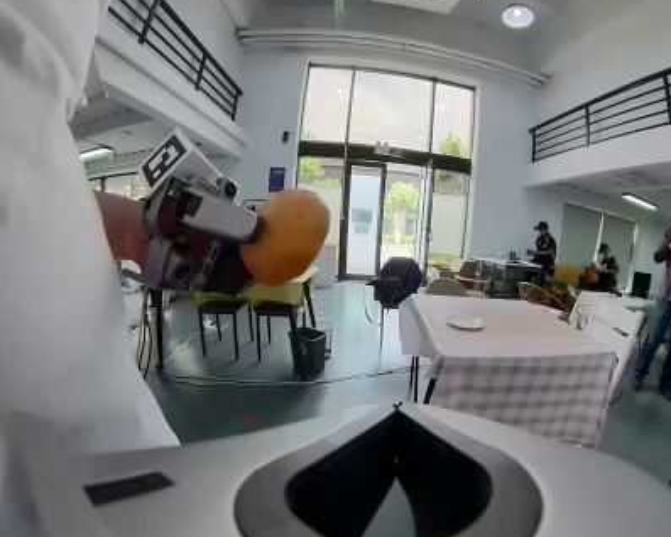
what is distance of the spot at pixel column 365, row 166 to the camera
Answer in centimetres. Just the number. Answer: 502.3
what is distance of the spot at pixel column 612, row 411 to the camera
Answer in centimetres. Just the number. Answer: 106.6
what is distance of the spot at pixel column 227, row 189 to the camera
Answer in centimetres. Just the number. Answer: 28.9
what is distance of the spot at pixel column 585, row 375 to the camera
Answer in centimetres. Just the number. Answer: 57.4
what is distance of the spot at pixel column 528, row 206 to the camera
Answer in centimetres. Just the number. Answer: 451.7
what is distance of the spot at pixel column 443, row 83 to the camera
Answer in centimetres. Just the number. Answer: 461.3
